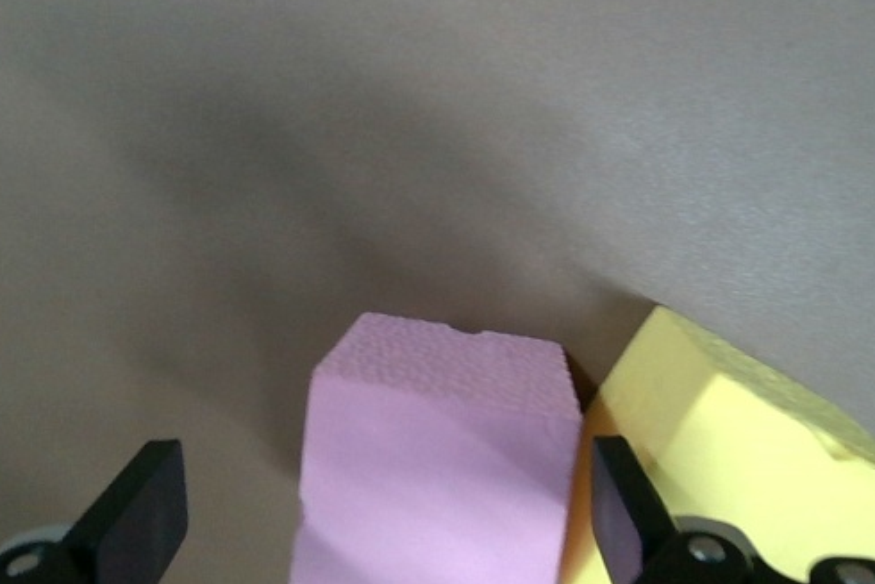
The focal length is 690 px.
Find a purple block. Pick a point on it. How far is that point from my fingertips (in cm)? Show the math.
Where the fingertips would meet: at (388, 445), depth ≈ 16.4 cm
Purple block: at (440, 445), depth ≈ 14.8 cm
Ahead = object depth − fingertip depth = 14.8 − 16.4 = -1.6 cm
Right of the fingertips ≈ 1.2 cm
Down from the fingertips ≈ -0.6 cm
Distance = √(ahead² + right² + down²) = √((-1.6)² + 1.2² + (-0.6)²) = 2.1 cm
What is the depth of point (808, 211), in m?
0.193
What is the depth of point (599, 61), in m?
0.196
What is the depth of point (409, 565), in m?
0.150
